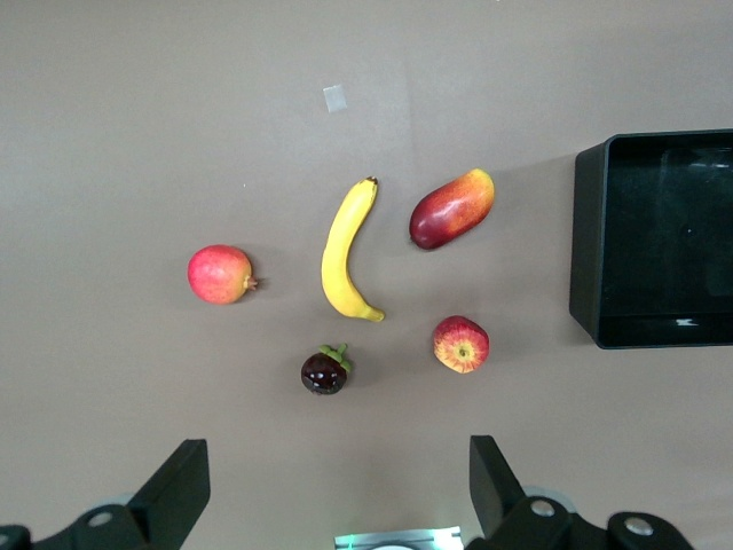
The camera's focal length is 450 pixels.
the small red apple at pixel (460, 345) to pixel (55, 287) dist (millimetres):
568
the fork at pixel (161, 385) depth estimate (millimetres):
Fork not visible.
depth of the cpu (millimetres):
No cpu in view.
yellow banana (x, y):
(345, 245)
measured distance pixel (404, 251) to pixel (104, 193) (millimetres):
412
